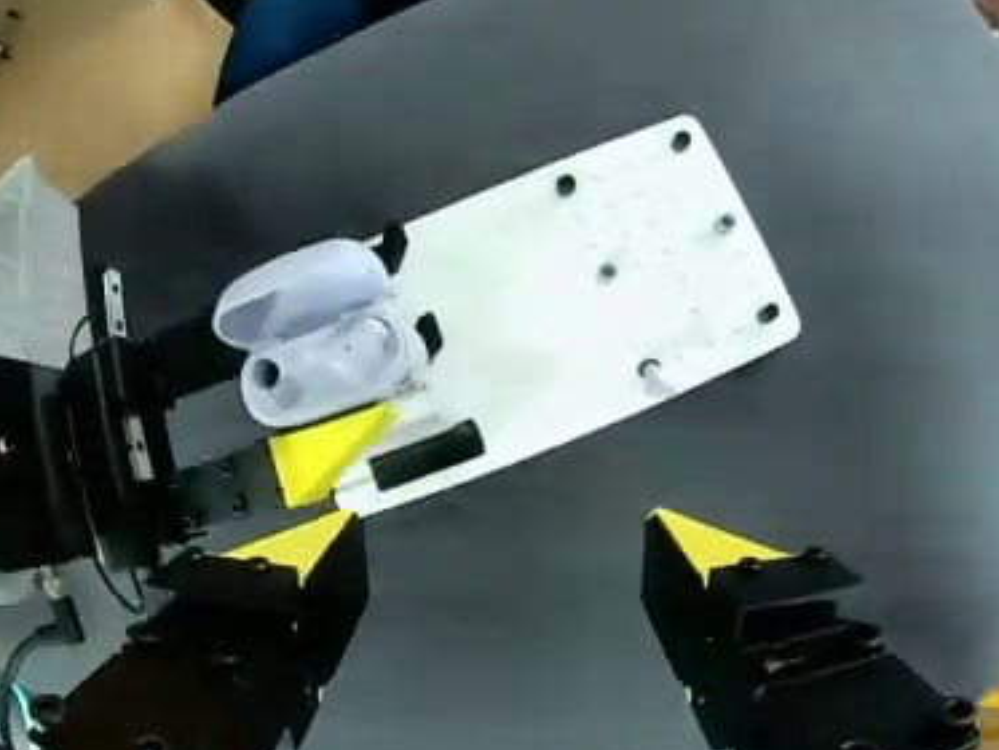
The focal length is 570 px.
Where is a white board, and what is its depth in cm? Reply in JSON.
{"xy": [558, 290], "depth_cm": 33.0}
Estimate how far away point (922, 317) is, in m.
0.313
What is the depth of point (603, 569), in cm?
30.4
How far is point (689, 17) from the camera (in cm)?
36.8
